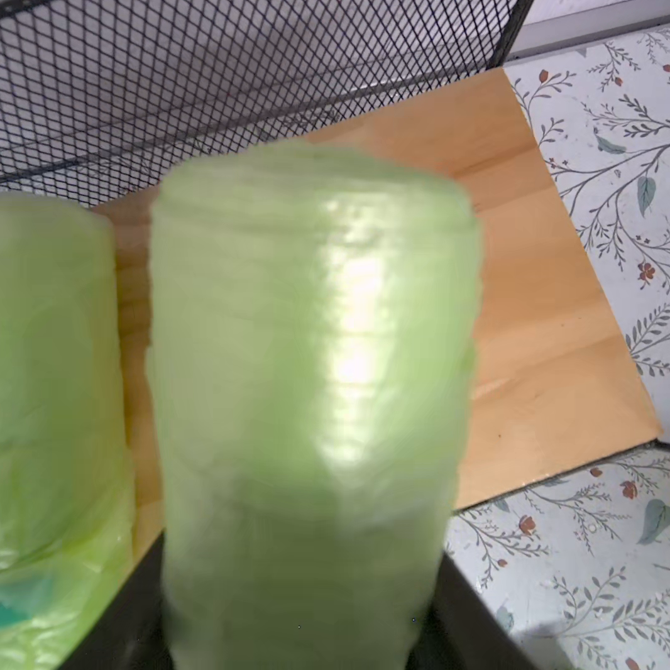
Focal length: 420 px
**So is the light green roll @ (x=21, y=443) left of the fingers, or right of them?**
left

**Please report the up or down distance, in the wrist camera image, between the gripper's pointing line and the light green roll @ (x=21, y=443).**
up 0.2 centimetres

